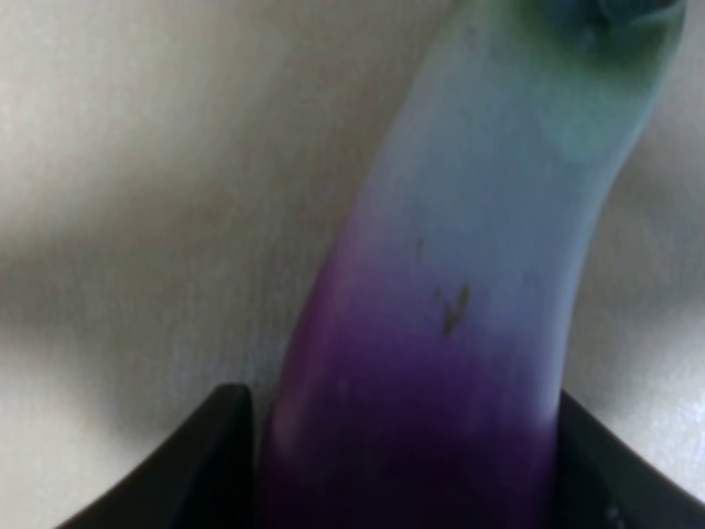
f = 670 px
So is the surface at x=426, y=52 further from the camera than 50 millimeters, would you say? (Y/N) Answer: Y
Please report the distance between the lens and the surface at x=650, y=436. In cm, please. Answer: around 11.7 centimeters
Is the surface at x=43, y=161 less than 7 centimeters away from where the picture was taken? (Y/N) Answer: N
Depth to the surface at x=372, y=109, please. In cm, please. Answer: around 10.9 centimeters
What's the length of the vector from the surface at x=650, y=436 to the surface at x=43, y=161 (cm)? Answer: around 11.3 centimeters
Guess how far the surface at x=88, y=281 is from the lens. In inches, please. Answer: around 4.5 inches
